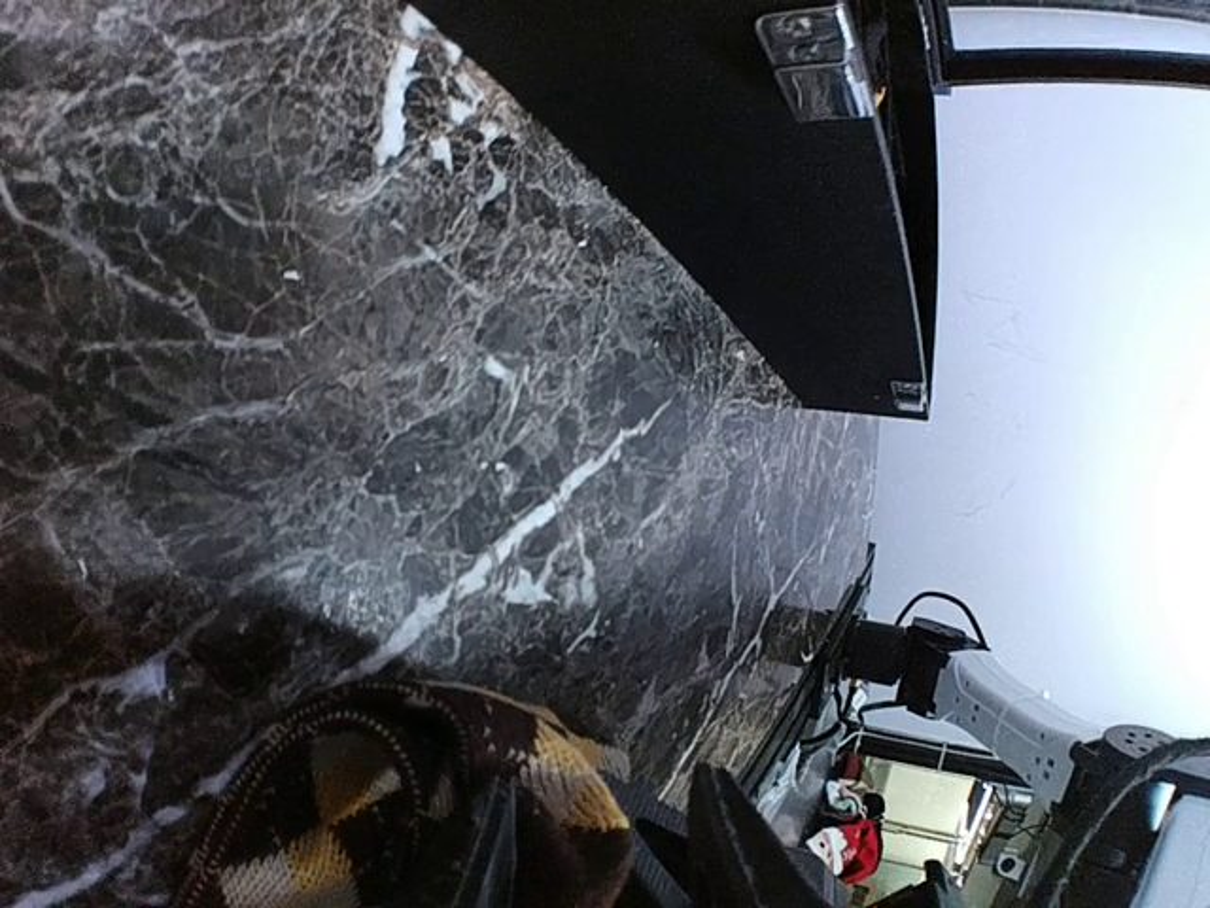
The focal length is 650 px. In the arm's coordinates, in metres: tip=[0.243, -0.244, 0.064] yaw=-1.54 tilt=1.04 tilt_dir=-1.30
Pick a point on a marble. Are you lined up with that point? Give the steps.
Marble: pixel (367, 398)
Spot straight below the gripper: (604, 799)
Offset right in the image ~ 0.007 m (measured parallel to the ground, though from here the point appears left of the landing spot)
Offset up in the image ~ 0.060 m
Image right, in the arm's axes = (cos(yaw), sin(yaw)) = (cos(-1.54), sin(-1.54)) = (0.031, -1.000)
Image up, in the arm's axes = (-sin(yaw), cos(yaw)) = (1.000, 0.031)
Move = offset right * image right + offset up * image up = 0.007 * (0.031, -1.000) + 0.060 * (1.000, 0.031) = (0.060, -0.005) m
Target = tip + move = (0.243, -0.244) + (0.060, -0.005) = (0.303, -0.249) m
Length of the move = sqrt(0.060**2 + (-0.005)**2) = 0.060 m
Lined up (within 0.02 m)? 0.060 >= 0.02, so no
